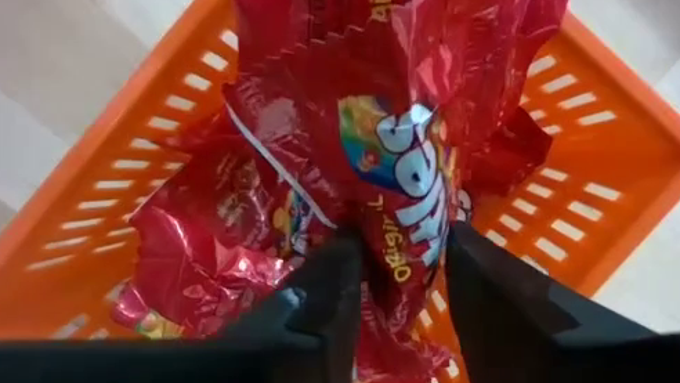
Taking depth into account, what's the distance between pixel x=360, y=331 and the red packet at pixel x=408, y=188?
approx. 0.037 m

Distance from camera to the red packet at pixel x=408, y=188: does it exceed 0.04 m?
yes

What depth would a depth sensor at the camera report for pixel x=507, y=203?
approx. 0.143 m

